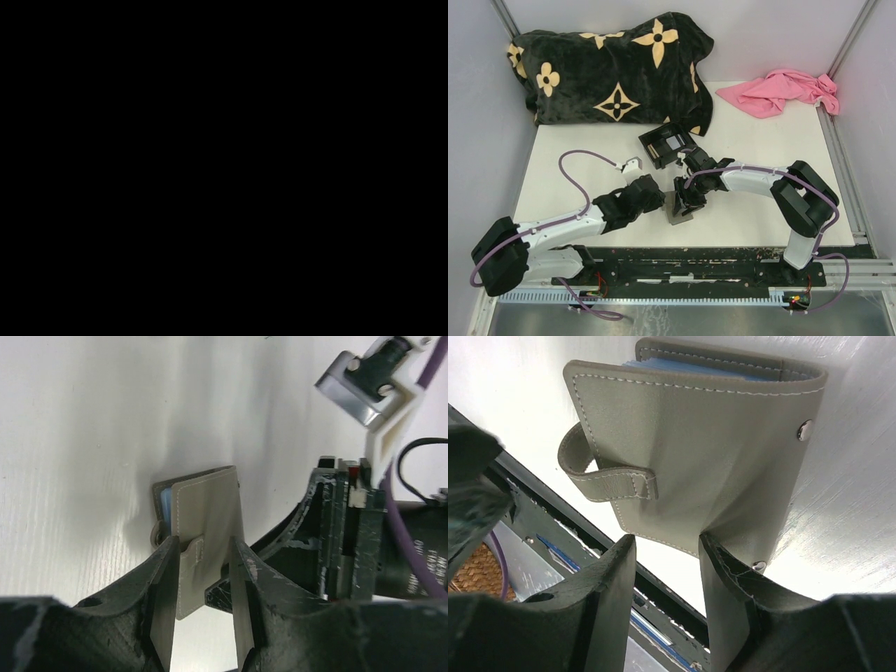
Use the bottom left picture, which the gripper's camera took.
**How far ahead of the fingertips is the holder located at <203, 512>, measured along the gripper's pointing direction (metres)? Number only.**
0.052

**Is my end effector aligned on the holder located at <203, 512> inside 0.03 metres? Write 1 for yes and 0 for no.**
0

